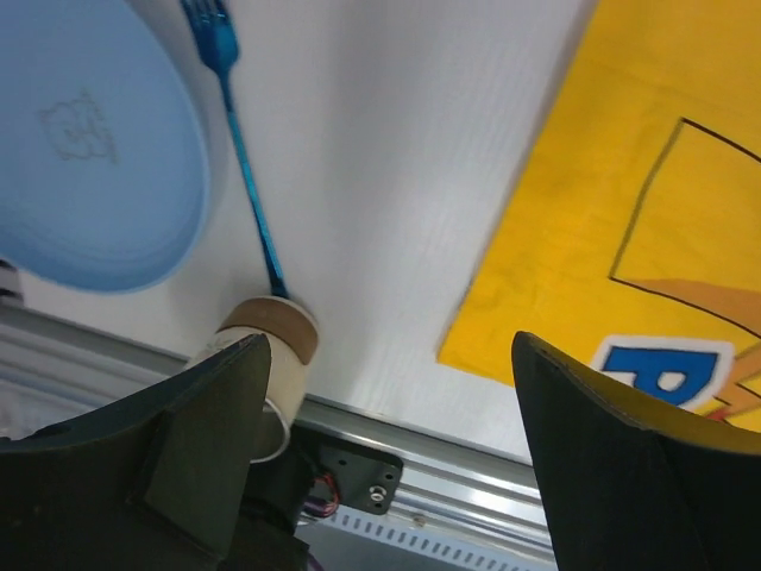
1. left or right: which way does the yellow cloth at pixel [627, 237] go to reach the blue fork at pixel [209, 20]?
left
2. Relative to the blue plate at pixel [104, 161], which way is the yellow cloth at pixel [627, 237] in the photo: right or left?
right
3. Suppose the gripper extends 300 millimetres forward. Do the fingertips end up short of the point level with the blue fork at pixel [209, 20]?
No
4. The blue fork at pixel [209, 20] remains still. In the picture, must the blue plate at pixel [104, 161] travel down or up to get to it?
up
